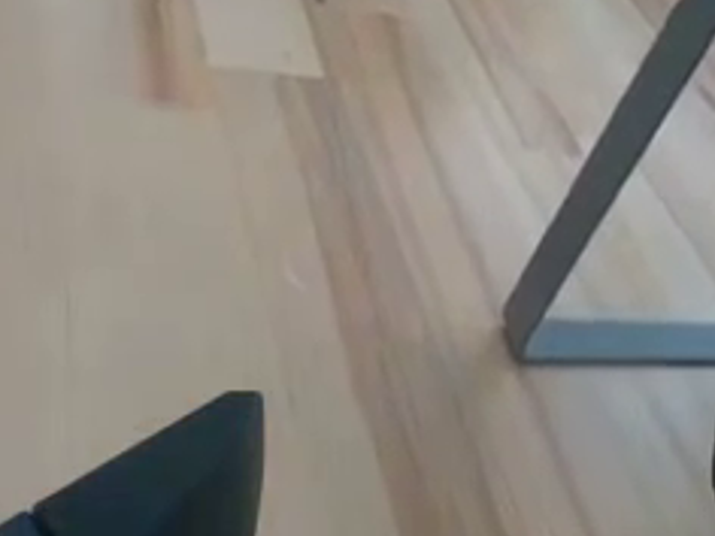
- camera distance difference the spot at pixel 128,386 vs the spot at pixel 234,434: 14.0 cm
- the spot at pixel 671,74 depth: 21.3 cm
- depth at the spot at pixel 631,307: 30.8 cm
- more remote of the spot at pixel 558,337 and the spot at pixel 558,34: The spot at pixel 558,34
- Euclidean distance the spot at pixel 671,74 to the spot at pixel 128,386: 14.1 cm
